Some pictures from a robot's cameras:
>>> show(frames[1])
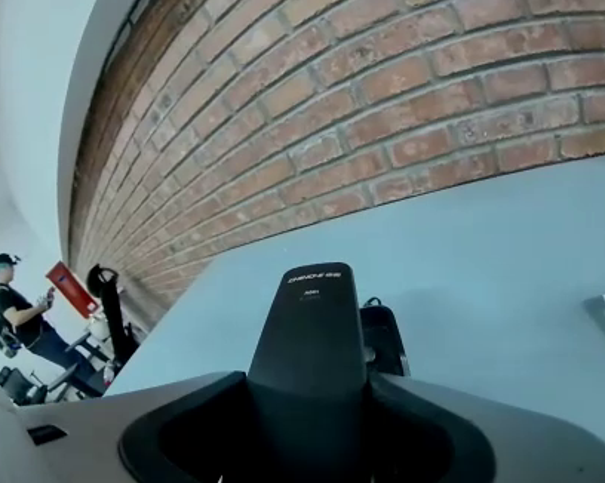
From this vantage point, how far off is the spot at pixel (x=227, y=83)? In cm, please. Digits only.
40.1

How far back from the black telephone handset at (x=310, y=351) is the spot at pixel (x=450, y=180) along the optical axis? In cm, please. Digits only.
25.6

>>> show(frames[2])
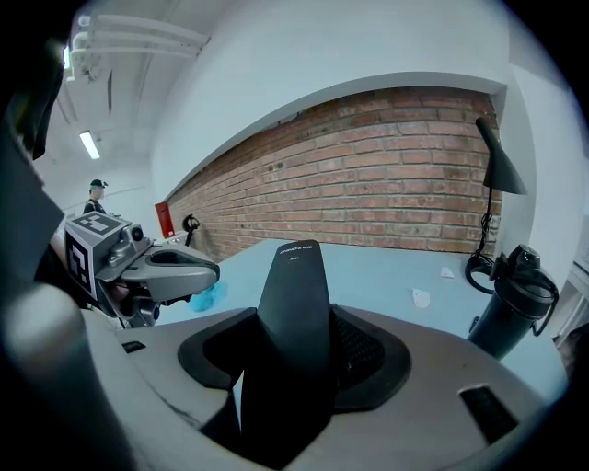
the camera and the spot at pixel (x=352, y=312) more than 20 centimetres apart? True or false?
false

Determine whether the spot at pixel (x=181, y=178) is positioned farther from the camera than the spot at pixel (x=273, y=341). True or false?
true

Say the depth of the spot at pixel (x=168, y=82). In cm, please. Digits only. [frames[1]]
43.5

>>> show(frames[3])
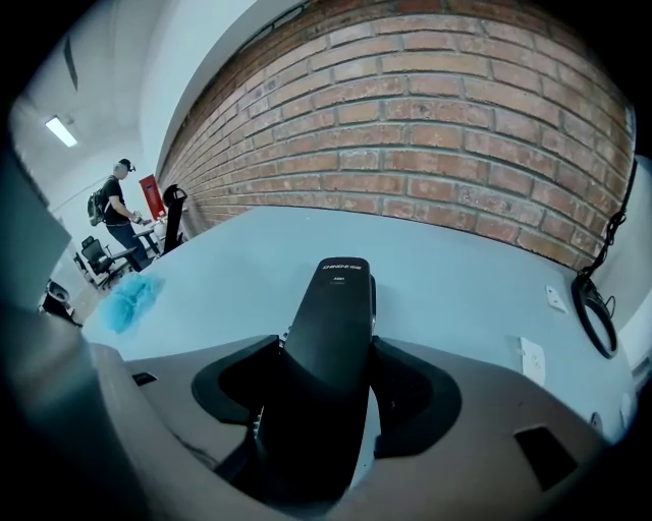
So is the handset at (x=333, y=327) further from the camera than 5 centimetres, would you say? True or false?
true

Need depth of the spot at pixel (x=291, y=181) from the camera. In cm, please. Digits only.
50.4

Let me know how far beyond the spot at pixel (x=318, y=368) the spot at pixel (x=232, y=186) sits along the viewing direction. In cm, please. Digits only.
62.4

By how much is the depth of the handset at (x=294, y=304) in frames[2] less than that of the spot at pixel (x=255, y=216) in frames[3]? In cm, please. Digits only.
44.1

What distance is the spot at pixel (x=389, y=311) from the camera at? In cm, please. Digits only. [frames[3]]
17.3

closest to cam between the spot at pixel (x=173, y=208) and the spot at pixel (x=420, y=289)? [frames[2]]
spot at pixel (x=420, y=289)

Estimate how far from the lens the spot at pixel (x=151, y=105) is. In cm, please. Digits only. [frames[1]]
49.0

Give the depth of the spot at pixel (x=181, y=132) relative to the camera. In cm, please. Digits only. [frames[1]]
51.2

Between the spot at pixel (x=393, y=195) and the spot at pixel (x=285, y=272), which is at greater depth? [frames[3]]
spot at pixel (x=393, y=195)

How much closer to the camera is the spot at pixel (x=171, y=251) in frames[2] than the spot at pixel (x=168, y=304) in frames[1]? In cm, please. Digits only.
119.1

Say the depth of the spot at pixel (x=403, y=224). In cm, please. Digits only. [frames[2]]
50.3

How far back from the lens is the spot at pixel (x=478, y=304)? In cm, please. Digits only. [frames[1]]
18.1

